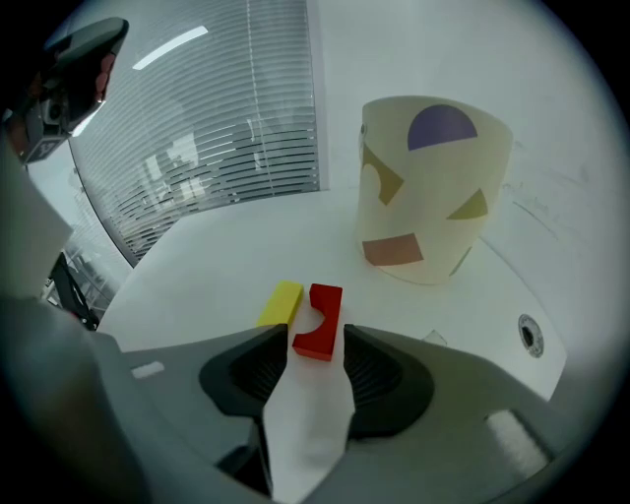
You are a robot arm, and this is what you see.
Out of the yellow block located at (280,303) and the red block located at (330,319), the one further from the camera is the yellow block.
